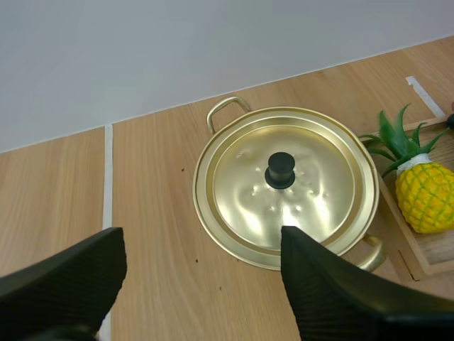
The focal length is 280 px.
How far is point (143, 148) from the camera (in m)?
0.40
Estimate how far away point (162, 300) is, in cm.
29.2
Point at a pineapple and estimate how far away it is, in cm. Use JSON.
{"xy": [424, 184], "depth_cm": 24.7}
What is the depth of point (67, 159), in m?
0.42
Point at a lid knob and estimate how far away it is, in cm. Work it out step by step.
Position in the image: (279, 174)
Edge pixels: (279, 152), (279, 188)
Size in the image = 188 - 152 = 36 px
True size ≈ 3.3 cm
Depth = focal length · true size / size in the image = 280 · 3.3 / 36 = 25.7 cm
